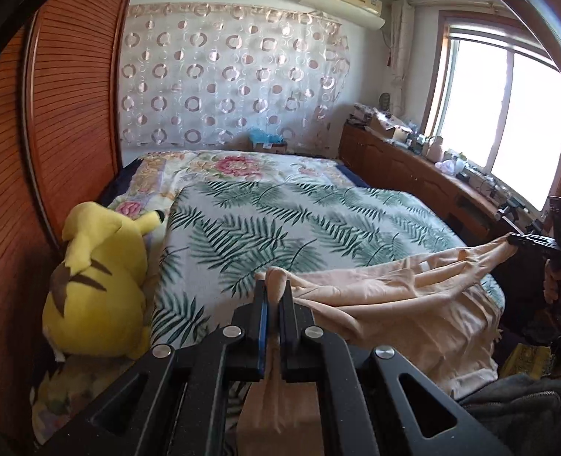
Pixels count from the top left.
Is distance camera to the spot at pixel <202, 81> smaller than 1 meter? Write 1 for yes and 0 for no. 0
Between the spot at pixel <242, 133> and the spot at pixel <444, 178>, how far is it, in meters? approximately 1.74 meters
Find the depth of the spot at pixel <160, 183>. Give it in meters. approximately 0.94 meters
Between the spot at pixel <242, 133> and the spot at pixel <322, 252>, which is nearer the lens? the spot at pixel <322, 252>
